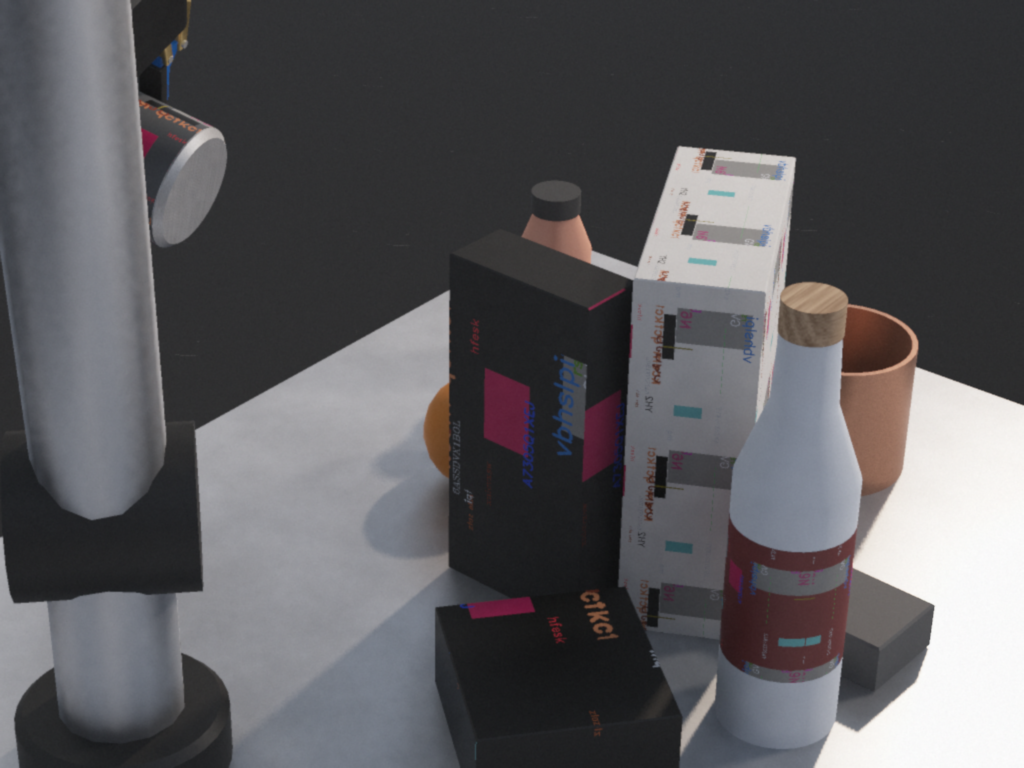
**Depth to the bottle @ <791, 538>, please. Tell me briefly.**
40.0 inches from the camera.

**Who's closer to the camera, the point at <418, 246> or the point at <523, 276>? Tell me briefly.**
The point at <523, 276>, it seems.

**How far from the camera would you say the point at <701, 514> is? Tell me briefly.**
Roughly 44.0 inches.

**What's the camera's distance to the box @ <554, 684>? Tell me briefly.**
Roughly 41.0 inches.

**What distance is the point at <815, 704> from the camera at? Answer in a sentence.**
The camera is 42.1 inches from the point at <815, 704>.

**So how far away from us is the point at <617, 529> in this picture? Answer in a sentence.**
That's 45.4 inches.

